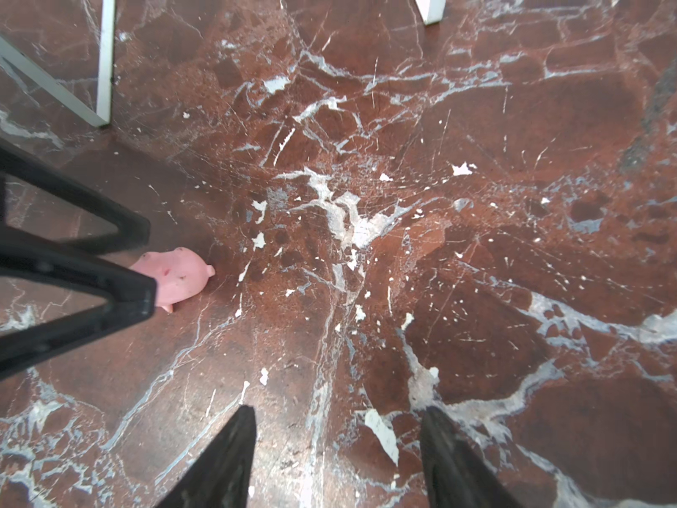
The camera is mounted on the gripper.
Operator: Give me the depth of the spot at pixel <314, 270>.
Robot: about 19 cm
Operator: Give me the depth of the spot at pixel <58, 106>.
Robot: about 26 cm
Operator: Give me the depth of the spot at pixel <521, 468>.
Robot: about 14 cm
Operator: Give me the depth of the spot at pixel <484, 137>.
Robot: about 20 cm
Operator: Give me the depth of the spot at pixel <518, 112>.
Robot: about 20 cm
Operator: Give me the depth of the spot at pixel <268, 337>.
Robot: about 18 cm
